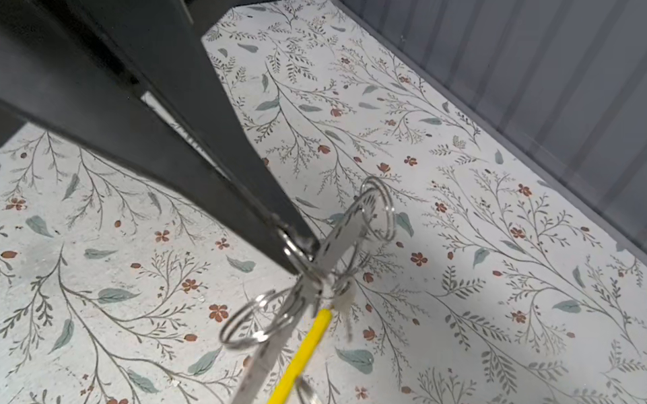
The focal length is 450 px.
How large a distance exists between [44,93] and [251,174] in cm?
4.2

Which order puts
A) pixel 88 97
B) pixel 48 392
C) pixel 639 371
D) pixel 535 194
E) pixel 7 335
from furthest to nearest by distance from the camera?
pixel 535 194 > pixel 639 371 > pixel 7 335 > pixel 48 392 > pixel 88 97

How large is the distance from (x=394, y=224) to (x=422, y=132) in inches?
6.76

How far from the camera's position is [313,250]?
11.0 centimetres

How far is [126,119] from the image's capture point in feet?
0.31

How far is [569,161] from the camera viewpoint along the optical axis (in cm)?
59.0

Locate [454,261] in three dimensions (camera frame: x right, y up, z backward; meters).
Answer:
(0.135, -0.058, -0.462)

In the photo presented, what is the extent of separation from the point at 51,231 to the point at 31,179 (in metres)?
0.07

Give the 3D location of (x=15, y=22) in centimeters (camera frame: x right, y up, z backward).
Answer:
(-5.7, 3.1, -8.8)

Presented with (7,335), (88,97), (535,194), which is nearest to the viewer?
(88,97)

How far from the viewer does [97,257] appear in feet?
1.32

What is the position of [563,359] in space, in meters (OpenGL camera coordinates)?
(0.222, -0.135, -0.406)

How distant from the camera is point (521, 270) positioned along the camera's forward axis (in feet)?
1.54

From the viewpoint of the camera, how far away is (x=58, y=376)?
0.34 meters

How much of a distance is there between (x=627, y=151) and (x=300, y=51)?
456 mm

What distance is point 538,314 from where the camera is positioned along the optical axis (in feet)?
1.42

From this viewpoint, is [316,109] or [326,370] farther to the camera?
[316,109]

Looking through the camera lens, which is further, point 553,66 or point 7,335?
point 553,66

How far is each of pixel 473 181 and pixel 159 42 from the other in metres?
0.51

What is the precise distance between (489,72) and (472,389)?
1.444ft

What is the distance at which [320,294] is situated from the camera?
0.391ft

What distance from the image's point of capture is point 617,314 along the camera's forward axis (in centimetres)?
44.8

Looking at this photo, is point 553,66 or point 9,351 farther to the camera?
point 553,66
